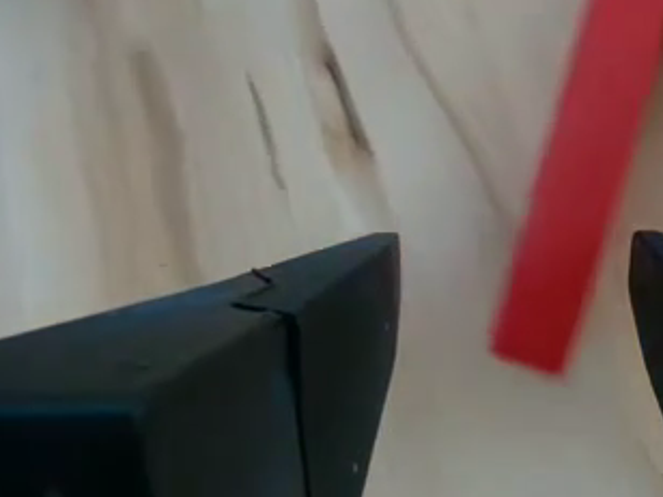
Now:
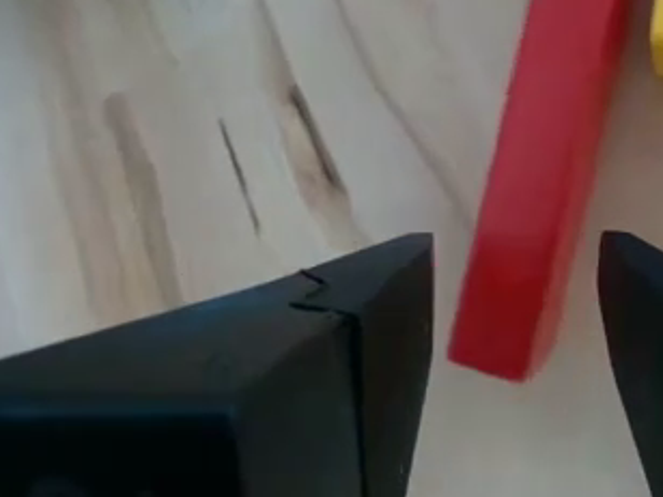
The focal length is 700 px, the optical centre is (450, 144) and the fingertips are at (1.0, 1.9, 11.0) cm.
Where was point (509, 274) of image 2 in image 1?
[554, 265]
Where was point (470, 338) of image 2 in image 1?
[509, 328]
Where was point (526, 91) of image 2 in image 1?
[581, 87]
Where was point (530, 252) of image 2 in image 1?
[576, 243]
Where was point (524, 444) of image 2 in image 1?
[551, 430]
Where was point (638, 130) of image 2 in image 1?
out of view
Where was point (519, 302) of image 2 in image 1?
[563, 293]
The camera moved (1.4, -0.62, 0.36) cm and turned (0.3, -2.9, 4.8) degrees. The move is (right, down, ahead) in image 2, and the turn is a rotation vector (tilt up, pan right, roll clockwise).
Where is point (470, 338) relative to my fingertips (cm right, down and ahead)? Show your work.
In image 1: (509, 328)
Lens distortion: small
Without the rotation = (509, 328) rotated by (-0.3, 2.9, -4.8) degrees = (560, 326)
Shift in x = 560 - 470 = 90 px
Pixels from centre = 560 - 450 = 110 px
Depth = (focal length * move right - pixels from centre * move ahead) / shift = (700 * 1.4 - 110 * 0.36) / 90 = (980 - 39.6) / 90 = 940.4 / 90 = 10.4 cm
Right of the camera = (x - centre x) * depth / focal length = (470 - 450) * 10.4 / 700 = 0.3 cm
Down from the camera = (y - centre y) * depth / focal length = (338 - 144) * 10.4 / 700 = 2.9 cm
Offset = (right, down, depth) - fingertips = (0.3, 2.9, 10.4) - (1.0, 1.9, 11.0) = (-0.7, 1.0, -0.6) cm
Between the fingers? yes
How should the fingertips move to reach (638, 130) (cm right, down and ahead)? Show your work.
In image 1: out of view, so can't triangulate
Depth: about 13.7 cm
Right of the camera = (x - centre x) * depth / focal length = (638 - 450) * 13.7 / 700 = 3.7 cm
Down from the camera = (y - centre y) * depth / focal length = (130 - 144) * 13.7 / 700 = -0.3 cm
Offset = (right, down, depth) - fingertips = (3.7, -0.3, 13.7) - (1.0, 1.9, 11.0) = (2.7, -2.2, 2.7) cm
Between the fingers? no
